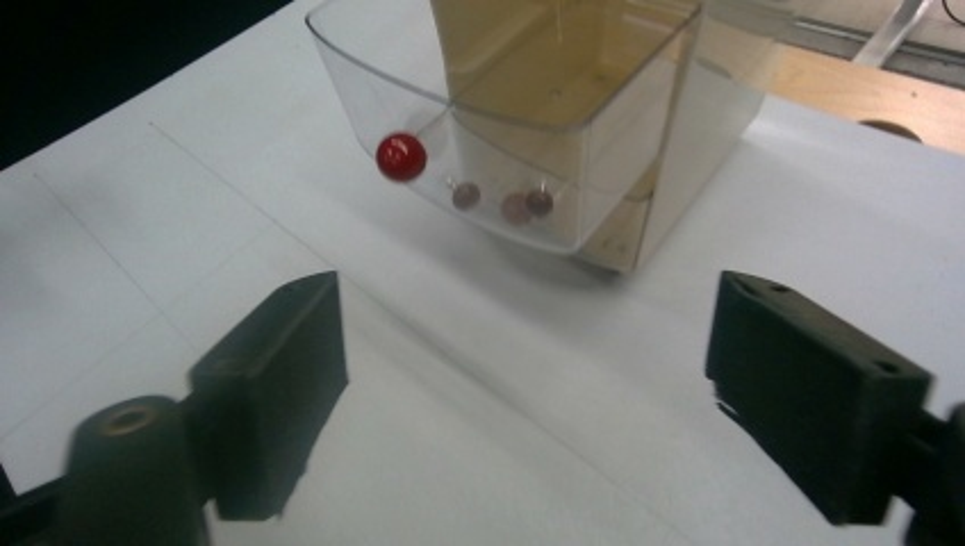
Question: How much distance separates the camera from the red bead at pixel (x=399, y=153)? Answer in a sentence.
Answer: The range from the camera to the red bead at pixel (x=399, y=153) is 165 mm.

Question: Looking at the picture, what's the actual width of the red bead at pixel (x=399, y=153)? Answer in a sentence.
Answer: The red bead at pixel (x=399, y=153) is roughly 16 mm across.

